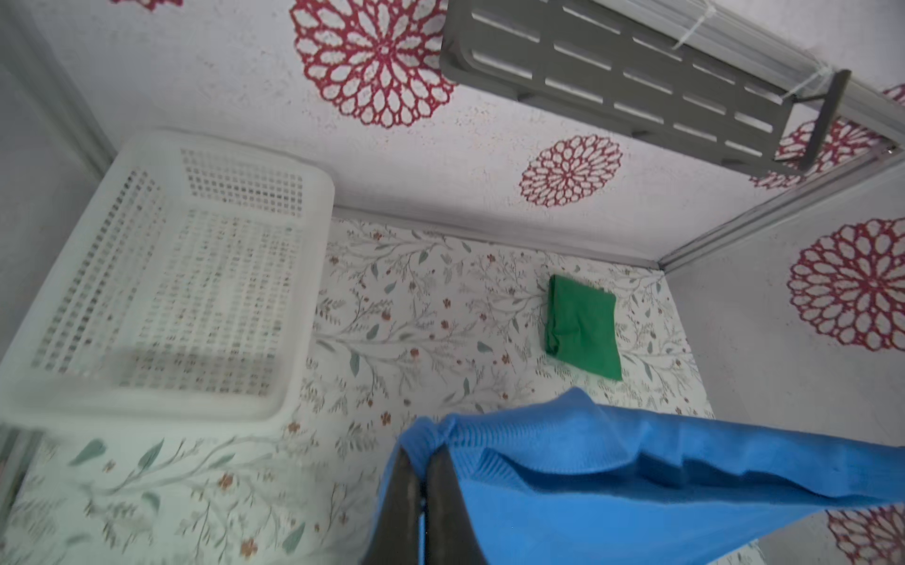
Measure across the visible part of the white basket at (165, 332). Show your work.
Actual span ≈ 35.3 cm
Opposite edges: (143, 426), (191, 135)
Apparent span = √((191 − 143)² + (426 − 135)²) = 295 px
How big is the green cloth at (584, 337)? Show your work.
Actual span ≈ 15.8 cm
Opposite edges: (582, 369), (589, 286)
Apparent span = √((589 − 582)² + (369 − 286)²) = 83 px
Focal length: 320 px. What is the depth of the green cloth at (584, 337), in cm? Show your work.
Depth = focal length × actual span / apparent span = 320 × 15.8 / 83 = 60.9 cm
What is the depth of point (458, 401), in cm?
51.8
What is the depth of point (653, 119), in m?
0.36
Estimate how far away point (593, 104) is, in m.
0.34
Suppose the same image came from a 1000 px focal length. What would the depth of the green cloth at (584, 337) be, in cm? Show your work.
Depth = focal length × actual span / apparent span = 1000 × 15.8 / 83 = 190.4 cm
